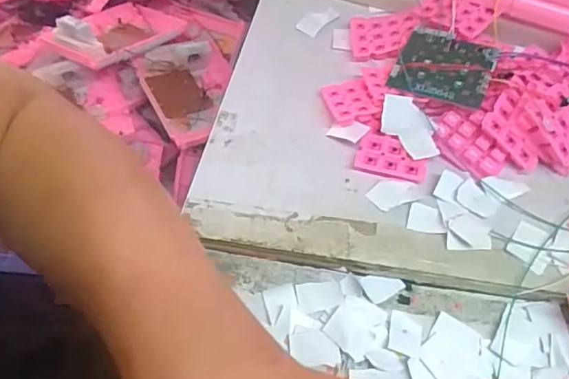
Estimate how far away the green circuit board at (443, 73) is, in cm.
41.7
